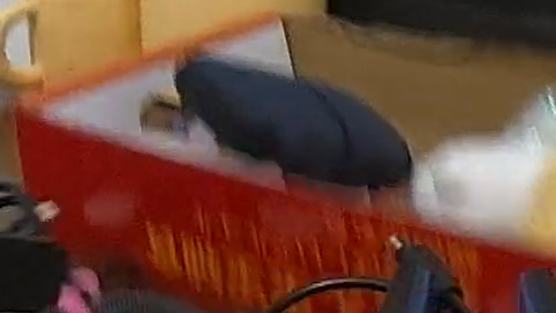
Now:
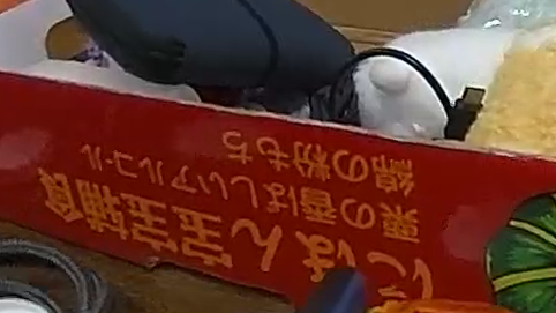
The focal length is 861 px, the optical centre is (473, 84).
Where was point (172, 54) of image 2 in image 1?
[263, 142]
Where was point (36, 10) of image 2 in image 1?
[137, 87]
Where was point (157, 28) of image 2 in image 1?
[255, 116]
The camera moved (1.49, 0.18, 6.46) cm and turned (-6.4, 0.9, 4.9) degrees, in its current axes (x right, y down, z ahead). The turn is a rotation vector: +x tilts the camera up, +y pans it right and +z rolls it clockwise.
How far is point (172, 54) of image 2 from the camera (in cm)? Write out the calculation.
In image 1: (263, 142)
Lens distortion: too large to triangulate
Estimated depth: about 30.4 cm
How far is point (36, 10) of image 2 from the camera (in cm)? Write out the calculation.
In image 1: (137, 87)
Lens distortion: too large to triangulate
Estimated depth: about 36.6 cm
